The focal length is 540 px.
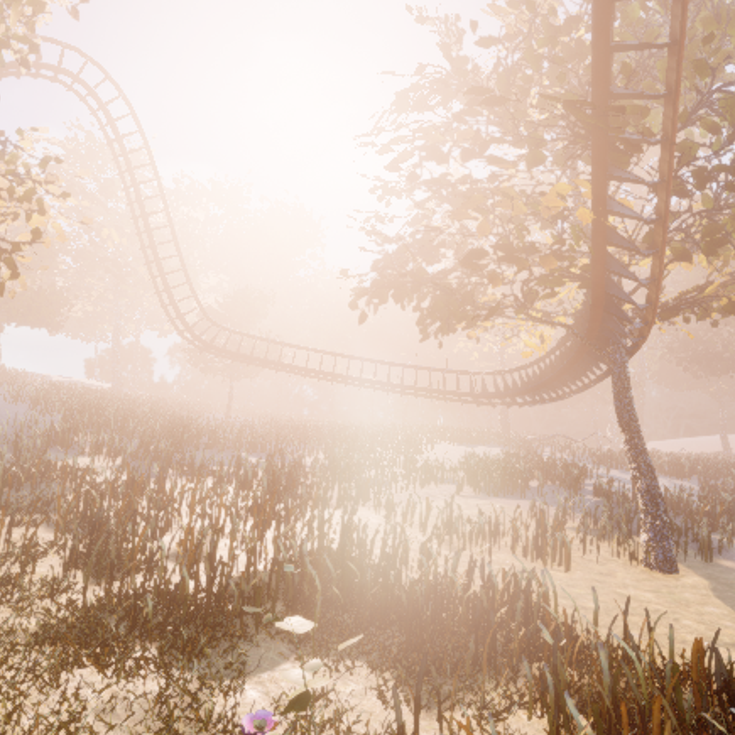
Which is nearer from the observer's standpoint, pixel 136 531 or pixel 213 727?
pixel 213 727

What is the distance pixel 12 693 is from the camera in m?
7.29

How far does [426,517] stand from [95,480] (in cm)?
1085

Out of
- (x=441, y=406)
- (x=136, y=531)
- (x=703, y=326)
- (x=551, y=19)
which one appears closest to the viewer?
(x=136, y=531)

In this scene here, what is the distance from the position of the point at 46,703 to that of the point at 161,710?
1429mm

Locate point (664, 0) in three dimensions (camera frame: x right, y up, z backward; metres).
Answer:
(8.18, 10.13, -14.22)

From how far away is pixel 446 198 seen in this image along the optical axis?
1710 cm

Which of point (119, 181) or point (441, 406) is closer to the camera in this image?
point (119, 181)

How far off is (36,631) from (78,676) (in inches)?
45.9

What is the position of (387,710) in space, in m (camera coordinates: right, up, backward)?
(0.28, -4.79, -8.12)

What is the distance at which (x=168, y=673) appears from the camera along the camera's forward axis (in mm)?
8248

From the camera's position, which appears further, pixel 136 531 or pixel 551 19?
pixel 551 19

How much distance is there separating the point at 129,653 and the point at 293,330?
69.2 meters

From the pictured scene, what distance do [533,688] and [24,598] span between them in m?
8.42

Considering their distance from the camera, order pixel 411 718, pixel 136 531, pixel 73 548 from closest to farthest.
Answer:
pixel 411 718 → pixel 73 548 → pixel 136 531

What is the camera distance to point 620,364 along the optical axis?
55.2 feet

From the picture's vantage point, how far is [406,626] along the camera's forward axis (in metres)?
9.50

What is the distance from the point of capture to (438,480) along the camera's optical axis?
86.6ft

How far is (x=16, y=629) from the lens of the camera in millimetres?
8322

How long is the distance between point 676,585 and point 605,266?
829 cm

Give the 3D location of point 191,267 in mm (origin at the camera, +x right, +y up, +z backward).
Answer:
(-17663, 10221, -53165)

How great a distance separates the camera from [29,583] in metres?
10.2

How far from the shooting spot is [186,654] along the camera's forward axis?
28.9 feet
